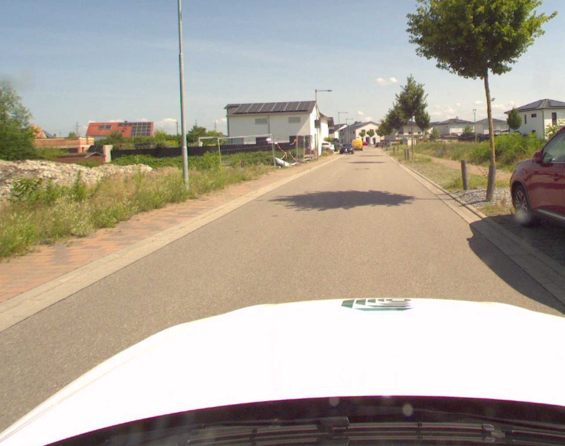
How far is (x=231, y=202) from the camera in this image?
36.0 feet

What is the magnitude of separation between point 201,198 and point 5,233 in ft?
15.6

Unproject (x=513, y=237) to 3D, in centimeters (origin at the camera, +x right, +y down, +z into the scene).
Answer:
(338, 27, 589)

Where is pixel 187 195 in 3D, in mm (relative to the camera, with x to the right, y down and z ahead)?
(-2276, -721, 11519)

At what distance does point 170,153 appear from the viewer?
2306 inches

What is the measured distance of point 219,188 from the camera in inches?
557

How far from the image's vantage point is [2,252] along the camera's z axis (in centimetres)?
659

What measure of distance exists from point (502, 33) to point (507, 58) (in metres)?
0.80

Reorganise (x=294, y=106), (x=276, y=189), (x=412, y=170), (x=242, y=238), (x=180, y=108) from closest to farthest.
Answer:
(x=242, y=238) → (x=180, y=108) → (x=276, y=189) → (x=412, y=170) → (x=294, y=106)

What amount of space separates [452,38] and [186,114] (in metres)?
7.35

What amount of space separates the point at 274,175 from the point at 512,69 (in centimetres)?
1177

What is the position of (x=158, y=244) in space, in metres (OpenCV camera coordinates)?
(-1.78, 0.26, 7.16)

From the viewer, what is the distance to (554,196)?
515 cm

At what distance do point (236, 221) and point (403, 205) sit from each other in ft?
12.0

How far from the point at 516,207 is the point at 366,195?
489 centimetres

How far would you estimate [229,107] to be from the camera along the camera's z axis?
6155 centimetres

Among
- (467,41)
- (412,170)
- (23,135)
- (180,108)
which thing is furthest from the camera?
(23,135)

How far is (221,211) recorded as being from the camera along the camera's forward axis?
9.94 m

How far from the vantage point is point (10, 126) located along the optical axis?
48.9 m

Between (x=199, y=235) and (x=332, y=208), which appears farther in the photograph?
(x=332, y=208)

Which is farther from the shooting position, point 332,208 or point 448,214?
point 332,208

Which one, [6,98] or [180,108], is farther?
[6,98]

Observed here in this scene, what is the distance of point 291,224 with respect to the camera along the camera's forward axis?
7.92 meters
